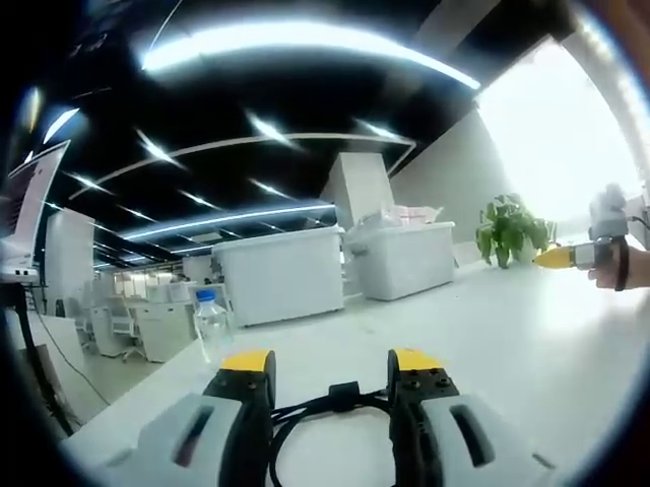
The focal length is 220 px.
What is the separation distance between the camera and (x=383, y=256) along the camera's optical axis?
68.9cm

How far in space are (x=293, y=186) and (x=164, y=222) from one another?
10.313 feet

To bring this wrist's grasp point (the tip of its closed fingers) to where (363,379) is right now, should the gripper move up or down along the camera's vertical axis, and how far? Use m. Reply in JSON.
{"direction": "down", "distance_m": 0.116}

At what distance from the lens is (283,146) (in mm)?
2949

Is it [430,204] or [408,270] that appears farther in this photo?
[430,204]

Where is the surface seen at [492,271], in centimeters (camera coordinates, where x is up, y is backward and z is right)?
(-10.5, -75.8, 70.6)

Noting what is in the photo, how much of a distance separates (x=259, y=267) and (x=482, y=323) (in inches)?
23.38

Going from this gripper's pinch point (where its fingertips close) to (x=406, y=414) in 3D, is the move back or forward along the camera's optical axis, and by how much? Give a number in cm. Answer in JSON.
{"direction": "back", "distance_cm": 7.1}

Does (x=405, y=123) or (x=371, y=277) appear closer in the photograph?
(x=371, y=277)

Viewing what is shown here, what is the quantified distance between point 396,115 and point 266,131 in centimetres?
178.7

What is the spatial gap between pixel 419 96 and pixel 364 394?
3027 mm

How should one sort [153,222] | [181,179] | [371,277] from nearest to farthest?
[371,277] → [181,179] → [153,222]

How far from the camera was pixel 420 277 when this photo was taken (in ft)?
2.372

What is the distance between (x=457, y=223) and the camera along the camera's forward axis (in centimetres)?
274.4

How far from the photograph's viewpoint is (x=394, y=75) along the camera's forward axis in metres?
1.784

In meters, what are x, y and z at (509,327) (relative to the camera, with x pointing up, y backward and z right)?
(-0.126, -0.236, 0.280)

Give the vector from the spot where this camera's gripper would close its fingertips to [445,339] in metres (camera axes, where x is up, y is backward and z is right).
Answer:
(-0.097, -0.164, 0.183)

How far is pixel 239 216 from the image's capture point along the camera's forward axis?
14.247ft

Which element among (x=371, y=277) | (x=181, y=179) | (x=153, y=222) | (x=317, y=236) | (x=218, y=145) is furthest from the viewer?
(x=153, y=222)

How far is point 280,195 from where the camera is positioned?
173.50 inches

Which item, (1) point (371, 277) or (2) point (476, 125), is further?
(2) point (476, 125)

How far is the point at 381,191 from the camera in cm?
307.9

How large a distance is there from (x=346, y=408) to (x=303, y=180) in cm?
412.1

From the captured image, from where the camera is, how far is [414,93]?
2040 millimetres

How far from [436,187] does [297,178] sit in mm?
2504

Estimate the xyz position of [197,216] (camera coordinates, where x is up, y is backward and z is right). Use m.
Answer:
(0.710, -4.157, -3.093)

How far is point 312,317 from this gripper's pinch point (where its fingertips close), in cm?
58.0
